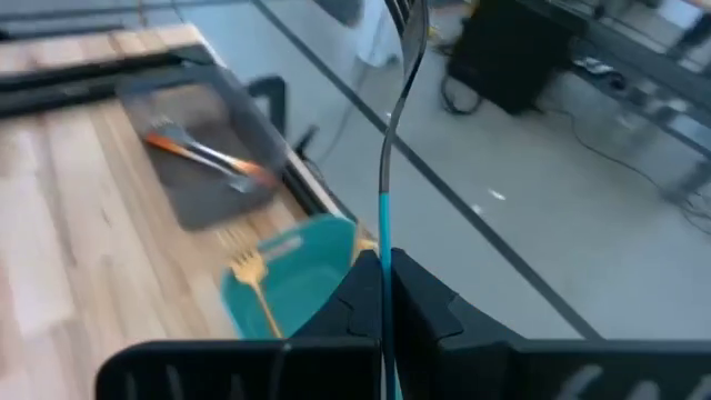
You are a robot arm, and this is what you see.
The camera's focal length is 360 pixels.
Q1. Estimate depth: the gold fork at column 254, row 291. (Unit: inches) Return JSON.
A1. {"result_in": 12.6}

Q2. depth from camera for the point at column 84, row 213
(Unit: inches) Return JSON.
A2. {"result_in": 15.8}

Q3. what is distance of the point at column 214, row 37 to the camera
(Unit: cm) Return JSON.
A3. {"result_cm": 222.2}

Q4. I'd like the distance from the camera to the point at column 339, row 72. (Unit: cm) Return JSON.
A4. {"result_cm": 221.7}

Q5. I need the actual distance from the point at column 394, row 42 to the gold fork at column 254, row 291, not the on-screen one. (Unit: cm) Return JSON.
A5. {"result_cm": 227.7}

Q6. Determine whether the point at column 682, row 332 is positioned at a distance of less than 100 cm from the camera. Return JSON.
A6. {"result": false}

